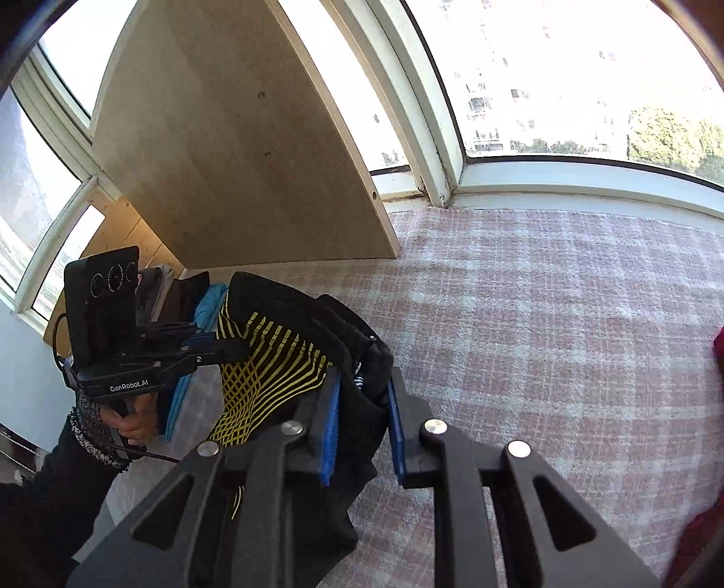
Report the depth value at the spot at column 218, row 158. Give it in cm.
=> Roughly 20.2 centimeters.
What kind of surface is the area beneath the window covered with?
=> A checked fabric cover
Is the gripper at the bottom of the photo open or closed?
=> It looks partly open, with a gap between its jaws and dark fabric between them.
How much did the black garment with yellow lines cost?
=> I can't tell its price from the photo.
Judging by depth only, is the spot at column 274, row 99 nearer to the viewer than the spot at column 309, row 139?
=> Yes.
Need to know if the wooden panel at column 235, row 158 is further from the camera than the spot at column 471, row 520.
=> Yes.
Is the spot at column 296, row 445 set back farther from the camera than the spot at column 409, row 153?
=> No.
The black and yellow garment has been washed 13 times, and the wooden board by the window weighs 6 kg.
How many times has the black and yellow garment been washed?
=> 13 times
